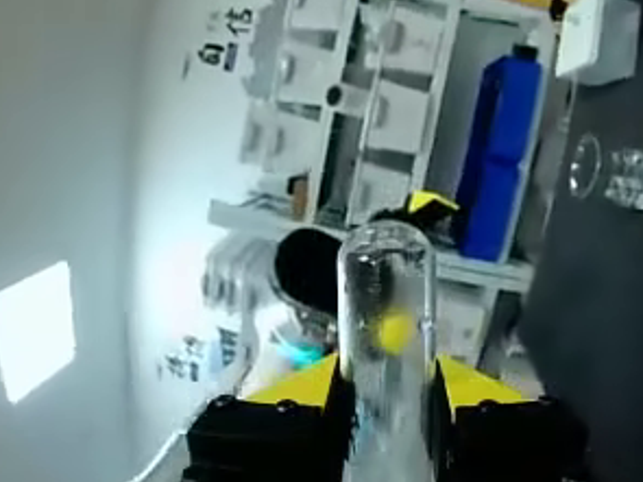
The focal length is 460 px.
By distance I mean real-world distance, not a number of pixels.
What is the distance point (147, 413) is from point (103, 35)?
2.631 meters

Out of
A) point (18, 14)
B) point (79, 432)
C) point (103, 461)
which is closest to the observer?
point (18, 14)

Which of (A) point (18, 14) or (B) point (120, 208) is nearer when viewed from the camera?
(A) point (18, 14)

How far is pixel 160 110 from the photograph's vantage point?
8.387ft

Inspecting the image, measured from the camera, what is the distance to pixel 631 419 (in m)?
0.334

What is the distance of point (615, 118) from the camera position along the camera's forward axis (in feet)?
1.573

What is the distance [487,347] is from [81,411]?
2534 millimetres

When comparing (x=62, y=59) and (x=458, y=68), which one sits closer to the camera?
(x=62, y=59)

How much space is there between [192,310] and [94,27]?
1.766m

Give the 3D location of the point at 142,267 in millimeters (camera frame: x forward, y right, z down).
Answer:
(2853, -1172, 188)

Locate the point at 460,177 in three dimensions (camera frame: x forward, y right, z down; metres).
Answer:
(2.277, 0.715, -0.323)

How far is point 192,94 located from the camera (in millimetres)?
2489

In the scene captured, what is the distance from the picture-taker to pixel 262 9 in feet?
7.486

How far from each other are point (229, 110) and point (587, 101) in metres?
2.156

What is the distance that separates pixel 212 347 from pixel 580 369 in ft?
8.789

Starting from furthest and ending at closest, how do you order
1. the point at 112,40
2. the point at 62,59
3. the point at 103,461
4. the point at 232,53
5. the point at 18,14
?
the point at 103,461
the point at 232,53
the point at 112,40
the point at 62,59
the point at 18,14

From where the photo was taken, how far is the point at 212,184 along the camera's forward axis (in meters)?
2.598

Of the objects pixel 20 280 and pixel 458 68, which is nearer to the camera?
pixel 20 280

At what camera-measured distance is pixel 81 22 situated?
72.72 inches

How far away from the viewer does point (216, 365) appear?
291.8 cm

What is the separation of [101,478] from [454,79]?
143.47 inches

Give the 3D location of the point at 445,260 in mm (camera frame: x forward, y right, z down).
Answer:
(1890, 520, 86)

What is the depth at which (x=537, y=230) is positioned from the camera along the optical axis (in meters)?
1.971
